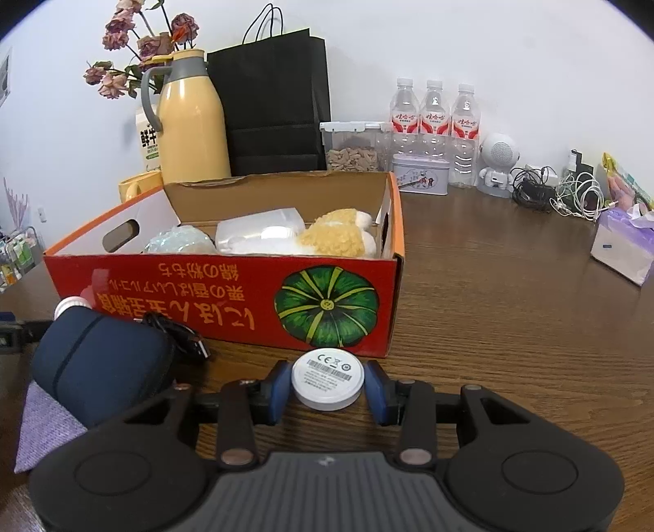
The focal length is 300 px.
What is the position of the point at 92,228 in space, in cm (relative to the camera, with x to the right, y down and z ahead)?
(-27.0, -7.8, 26.5)

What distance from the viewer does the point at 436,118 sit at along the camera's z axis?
1.663 feet

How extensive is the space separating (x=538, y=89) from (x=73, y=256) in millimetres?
833

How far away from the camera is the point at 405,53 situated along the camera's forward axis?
1.569 ft

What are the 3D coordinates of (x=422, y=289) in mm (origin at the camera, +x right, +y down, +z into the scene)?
(82, -6, 257)

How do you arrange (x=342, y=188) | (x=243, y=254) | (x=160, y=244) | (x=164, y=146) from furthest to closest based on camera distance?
1. (x=164, y=146)
2. (x=342, y=188)
3. (x=160, y=244)
4. (x=243, y=254)

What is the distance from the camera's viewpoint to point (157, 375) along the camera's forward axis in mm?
131

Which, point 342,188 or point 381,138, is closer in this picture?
point 342,188

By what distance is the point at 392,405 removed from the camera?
3.65 inches

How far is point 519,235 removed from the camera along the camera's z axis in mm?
361

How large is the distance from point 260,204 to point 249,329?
241mm

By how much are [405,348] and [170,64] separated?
607 mm

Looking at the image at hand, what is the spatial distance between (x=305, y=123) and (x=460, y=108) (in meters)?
0.318

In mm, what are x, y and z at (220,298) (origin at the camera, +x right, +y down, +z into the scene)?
(-67, 2, 182)

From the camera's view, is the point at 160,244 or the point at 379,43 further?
the point at 379,43

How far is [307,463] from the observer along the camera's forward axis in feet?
0.180

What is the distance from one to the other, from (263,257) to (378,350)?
8.9cm

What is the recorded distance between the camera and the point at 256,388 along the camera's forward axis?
0.098 meters

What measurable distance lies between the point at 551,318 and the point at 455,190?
421 mm

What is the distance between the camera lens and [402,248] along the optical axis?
0.157m

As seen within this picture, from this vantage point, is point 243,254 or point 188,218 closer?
point 243,254

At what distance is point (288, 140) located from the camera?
546 mm

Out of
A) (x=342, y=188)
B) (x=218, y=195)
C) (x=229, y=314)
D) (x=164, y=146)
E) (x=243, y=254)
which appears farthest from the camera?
(x=164, y=146)
